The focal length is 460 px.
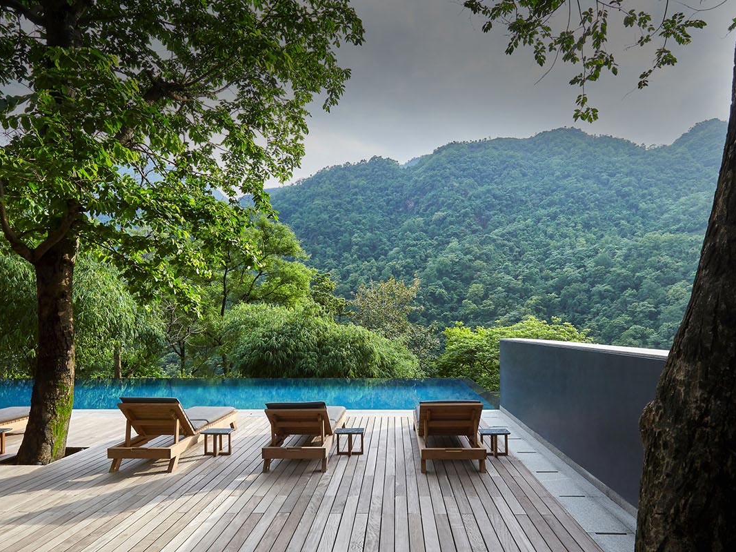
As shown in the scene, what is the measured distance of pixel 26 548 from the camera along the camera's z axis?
118 inches

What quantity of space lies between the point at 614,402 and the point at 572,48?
2.75 meters

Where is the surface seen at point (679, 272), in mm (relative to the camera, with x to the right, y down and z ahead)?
(14242, -139, 20562)

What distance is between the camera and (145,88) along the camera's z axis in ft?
19.1

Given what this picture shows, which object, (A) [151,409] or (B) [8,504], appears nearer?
(B) [8,504]

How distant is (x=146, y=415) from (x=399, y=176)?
30.3 m

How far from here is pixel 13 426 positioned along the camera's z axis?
5675 mm

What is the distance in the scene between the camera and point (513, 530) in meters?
3.13

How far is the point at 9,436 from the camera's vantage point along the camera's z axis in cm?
617

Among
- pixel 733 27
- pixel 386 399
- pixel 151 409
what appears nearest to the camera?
pixel 733 27

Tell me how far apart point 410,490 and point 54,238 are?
13.5ft

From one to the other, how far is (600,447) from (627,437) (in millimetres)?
526

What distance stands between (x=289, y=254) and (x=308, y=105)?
1336 centimetres

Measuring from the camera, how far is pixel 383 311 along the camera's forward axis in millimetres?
21455

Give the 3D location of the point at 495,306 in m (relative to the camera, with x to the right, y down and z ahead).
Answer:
(6.55, 1.54, 23.34)

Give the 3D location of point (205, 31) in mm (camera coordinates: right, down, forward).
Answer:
(-1838, -2770, 5269)

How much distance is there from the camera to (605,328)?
21.0 meters

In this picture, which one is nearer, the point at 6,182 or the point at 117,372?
the point at 6,182

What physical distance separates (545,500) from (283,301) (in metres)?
17.1

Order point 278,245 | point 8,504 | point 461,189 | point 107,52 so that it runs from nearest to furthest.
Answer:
point 8,504 → point 107,52 → point 278,245 → point 461,189

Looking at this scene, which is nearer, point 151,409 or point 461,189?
point 151,409

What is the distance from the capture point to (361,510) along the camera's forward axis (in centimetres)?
356

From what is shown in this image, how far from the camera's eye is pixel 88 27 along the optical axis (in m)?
5.43
